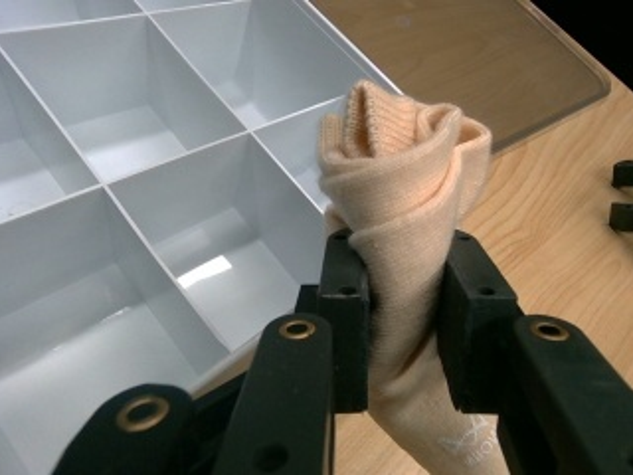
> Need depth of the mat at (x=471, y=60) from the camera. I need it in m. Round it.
In this image, the depth of the mat at (x=471, y=60) is roughly 0.39 meters.
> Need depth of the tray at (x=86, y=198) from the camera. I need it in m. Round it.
In this image, the depth of the tray at (x=86, y=198) is roughly 0.15 meters.
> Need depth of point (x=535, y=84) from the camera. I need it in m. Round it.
In this image, the depth of point (x=535, y=84) is roughly 0.40 meters.
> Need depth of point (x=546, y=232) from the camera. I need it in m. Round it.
In this image, the depth of point (x=546, y=232) is roughly 0.29 meters.
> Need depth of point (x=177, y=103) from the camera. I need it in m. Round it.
In this image, the depth of point (x=177, y=103) is roughly 0.22 meters.
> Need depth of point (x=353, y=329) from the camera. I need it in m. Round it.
In this image, the depth of point (x=353, y=329) is roughly 0.08 meters.
